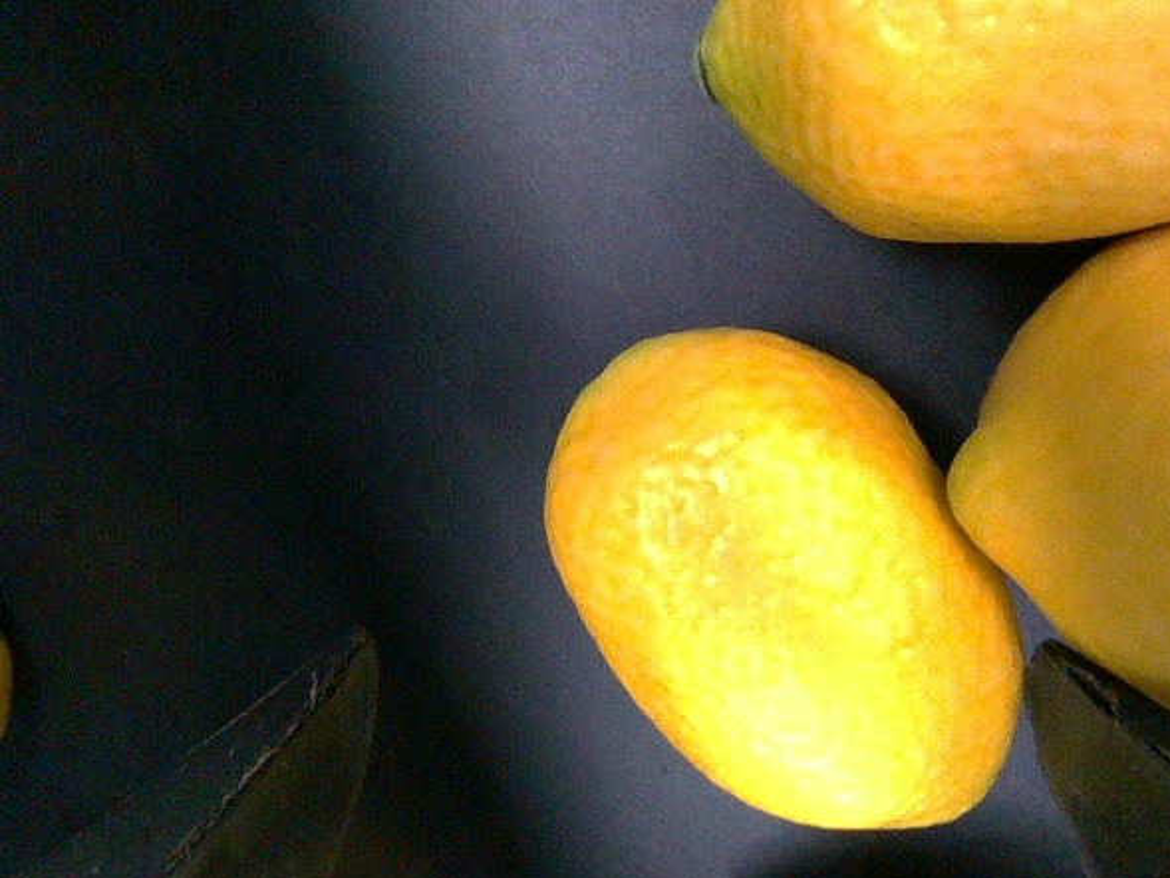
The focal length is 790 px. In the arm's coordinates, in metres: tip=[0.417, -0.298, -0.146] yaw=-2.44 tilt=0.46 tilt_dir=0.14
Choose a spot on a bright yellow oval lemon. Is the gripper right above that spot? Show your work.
Bright yellow oval lemon: at (785, 577)
Spot straight below the gripper: (700, 660)
Error right in the picture ≈ 0.010 m
Error up in the picture ≈ 0.013 m
Picture right, in the arm's axes = (cos(yaw), sin(yaw)) = (cos(-2.44), sin(-2.44)) = (-0.764, -0.645)
Picture up, in the arm's axes = (-sin(yaw), cos(yaw)) = (0.645, -0.764)
Move = error right × picture right + error up × picture up = 0.010 × (-0.764, -0.645) + 0.013 × (0.645, -0.764) = (0.001, -0.016) m
Target = tip + move = (0.417, -0.298) + (0.001, -0.016) = (0.418, -0.314) m
Distance to move = √(0.001² + (-0.016)²) = 0.016 m
Lined up (within 0.02 m)? 0.016 < 0.02, so yes
